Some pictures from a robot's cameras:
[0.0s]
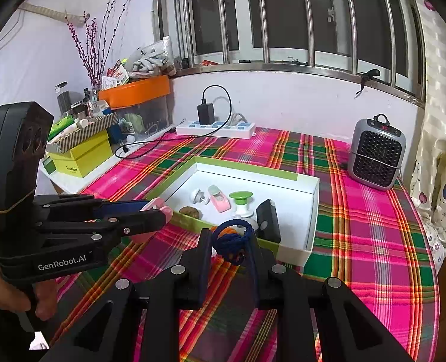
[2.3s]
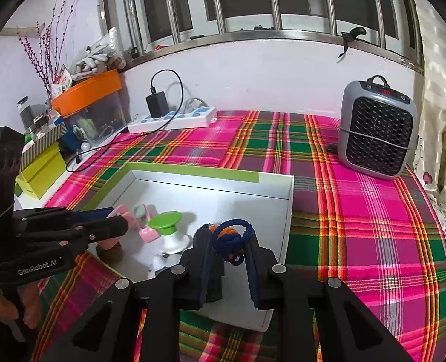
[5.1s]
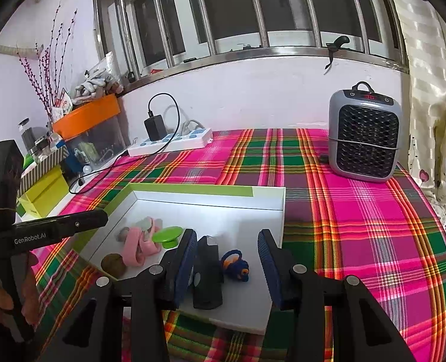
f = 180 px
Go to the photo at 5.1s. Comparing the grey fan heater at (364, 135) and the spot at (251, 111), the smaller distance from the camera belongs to the grey fan heater at (364, 135).
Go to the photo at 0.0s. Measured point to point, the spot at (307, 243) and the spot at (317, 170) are 21 cm apart.
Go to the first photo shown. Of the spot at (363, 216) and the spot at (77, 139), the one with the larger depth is the spot at (77, 139).
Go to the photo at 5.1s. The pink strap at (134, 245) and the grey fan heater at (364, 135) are 32 cm apart.
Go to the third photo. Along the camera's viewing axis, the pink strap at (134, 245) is 18 cm out.
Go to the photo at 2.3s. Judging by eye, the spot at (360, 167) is 21 cm from the camera.
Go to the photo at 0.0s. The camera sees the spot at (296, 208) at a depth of 27 cm.
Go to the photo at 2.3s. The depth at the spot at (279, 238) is 17 cm.
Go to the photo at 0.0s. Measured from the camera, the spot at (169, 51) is 54 cm away.
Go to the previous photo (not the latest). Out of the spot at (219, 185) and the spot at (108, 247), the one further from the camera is the spot at (219, 185).
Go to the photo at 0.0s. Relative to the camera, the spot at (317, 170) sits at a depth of 36 cm.
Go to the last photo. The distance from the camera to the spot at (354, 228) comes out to 16 cm.
